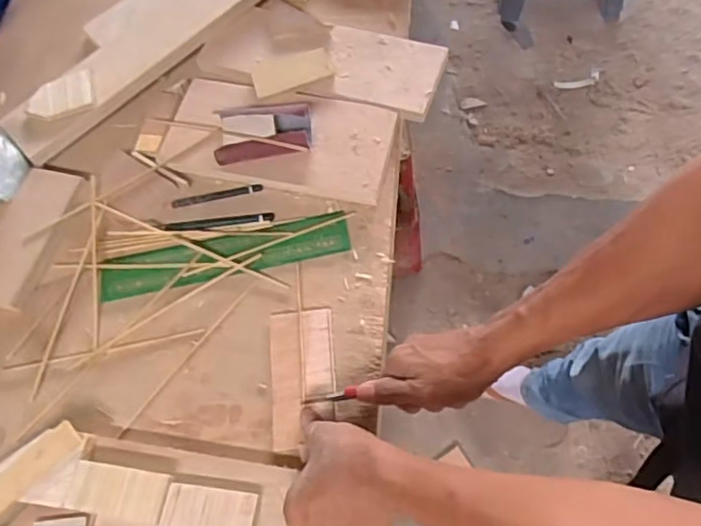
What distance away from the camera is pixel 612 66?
5.397 ft

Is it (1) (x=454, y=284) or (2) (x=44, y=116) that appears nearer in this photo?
(2) (x=44, y=116)

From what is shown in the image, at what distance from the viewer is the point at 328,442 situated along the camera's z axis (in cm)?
45.9

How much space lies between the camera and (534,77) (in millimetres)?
1665

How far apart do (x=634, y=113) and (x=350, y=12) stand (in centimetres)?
113.8

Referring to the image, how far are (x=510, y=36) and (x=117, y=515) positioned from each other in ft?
5.30

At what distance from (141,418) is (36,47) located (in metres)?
0.51

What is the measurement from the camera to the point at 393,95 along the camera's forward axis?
2.189 feet

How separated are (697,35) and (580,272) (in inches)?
63.17

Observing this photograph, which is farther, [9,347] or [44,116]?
[44,116]

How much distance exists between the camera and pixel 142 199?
64.9 cm

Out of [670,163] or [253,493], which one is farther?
[670,163]

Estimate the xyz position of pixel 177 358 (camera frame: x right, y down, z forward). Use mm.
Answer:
(-163, 90, 588)

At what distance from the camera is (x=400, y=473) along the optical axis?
396mm

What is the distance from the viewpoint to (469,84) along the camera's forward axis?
65.38 inches

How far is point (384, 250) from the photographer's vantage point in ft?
2.02

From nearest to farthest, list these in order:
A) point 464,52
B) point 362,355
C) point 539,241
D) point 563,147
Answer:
point 362,355
point 539,241
point 563,147
point 464,52

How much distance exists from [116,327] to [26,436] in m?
0.12

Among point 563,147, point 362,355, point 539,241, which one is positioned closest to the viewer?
point 362,355

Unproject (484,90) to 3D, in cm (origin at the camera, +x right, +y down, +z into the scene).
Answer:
(37.9, -48.4, 164.9)

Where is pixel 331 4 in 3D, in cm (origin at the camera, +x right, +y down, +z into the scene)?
(-2.2, -32.7, 75.3)

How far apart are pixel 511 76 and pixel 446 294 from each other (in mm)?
698

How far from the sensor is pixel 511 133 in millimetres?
1581
